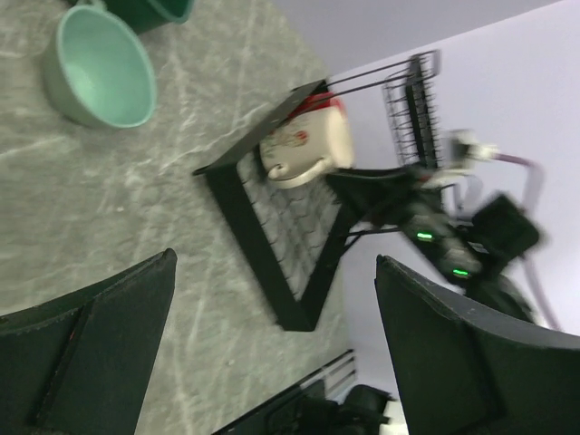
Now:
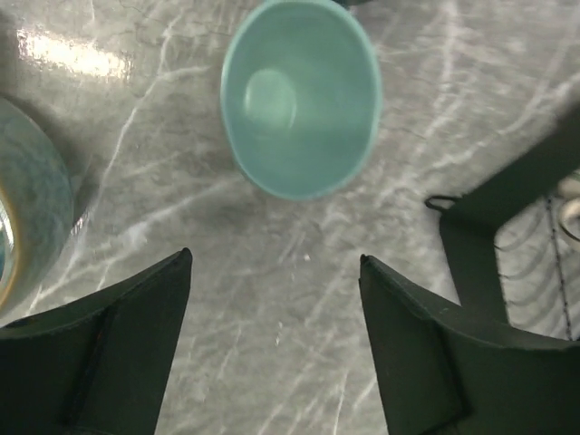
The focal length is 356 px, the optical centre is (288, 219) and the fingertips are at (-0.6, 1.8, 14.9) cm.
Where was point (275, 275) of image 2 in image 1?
[97, 222]
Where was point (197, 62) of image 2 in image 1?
[10, 50]
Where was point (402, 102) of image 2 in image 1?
[161, 107]
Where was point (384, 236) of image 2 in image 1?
[172, 197]
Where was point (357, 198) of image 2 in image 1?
[146, 167]
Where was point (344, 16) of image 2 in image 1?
[123, 28]
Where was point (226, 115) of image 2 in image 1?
[64, 72]
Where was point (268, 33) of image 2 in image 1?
[73, 33]
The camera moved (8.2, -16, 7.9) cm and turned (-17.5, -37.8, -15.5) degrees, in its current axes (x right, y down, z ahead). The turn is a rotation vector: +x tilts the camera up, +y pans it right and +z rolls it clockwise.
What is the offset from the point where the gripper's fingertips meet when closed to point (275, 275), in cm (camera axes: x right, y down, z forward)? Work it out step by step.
In image 1: (97, 222)
Lens distortion: small
Without the rotation = (97, 222) rotated by (17.5, 37.8, 15.5) degrees = (365, 95)
Parallax in y = 95 - 275 = -180 px
Pixels from centre = 95 - 219 = -124 px
Depth = (focal length * move down - pixels from centre * move ahead) / parallax = (356 * (-16) - (-124) * 7.9) / (-180) = (-5696 - (-979.6)) / (-180) = -4716.4 / (-180) = 26.2 cm
Right of the camera = (x - centre x) * depth / focal length = (275 - 288) * 26.2 / 356 = -1.0 cm
Down from the camera = (y - centre y) * depth / focal length = (275 - 219) * 26.2 / 356 = 4.1 cm
From the fingertips = (right, down, depth) - fingertips = (-1.0, 4.1, 26.2) - (-0.6, 1.8, 14.9) = (-0.4, 2.3, 11.3) cm
Between the fingers? no
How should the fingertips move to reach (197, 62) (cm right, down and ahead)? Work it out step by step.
In image 1: (10, 50)
Lens distortion: small
Without the rotation = (10, 50) rotated by (17.5, 37.8, 15.5) degrees = (328, -95)
Parallax in y = -95 - 62 = -157 px
Pixels from centre = -95 - 219 = -314 px
Depth = (focal length * move down - pixels from centre * move ahead) / parallax = (356 * (-16) - (-314) * 7.9) / (-157) = (-5696 - (-2480.6)) / (-157) = -3215.4 / (-157) = 20.5 cm
Right of the camera ~ -5.3 cm
Down from the camera ~ -9.2 cm
From the fingertips = (right, down, depth) - fingertips = (-5.3, -9.2, 20.5) - (-0.6, 1.8, 14.9) = (-4.7, -11.0, 5.6) cm
Between the fingers? no
